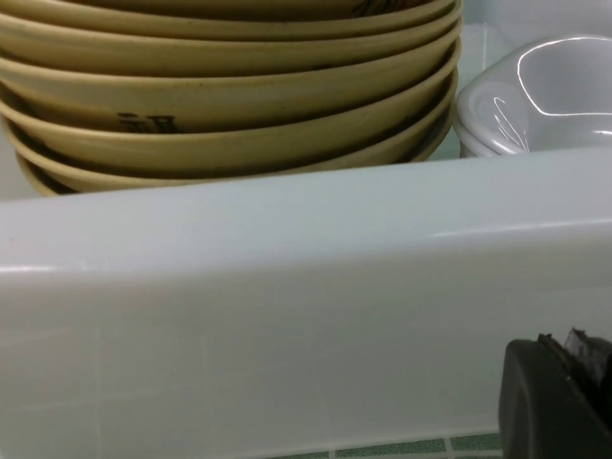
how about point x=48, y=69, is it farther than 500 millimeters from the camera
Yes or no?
No
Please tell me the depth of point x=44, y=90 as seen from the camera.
About 198 millimeters
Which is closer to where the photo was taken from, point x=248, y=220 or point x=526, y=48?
Point x=248, y=220
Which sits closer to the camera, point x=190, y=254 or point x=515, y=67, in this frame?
Point x=190, y=254
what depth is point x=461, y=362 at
About 157 millimeters
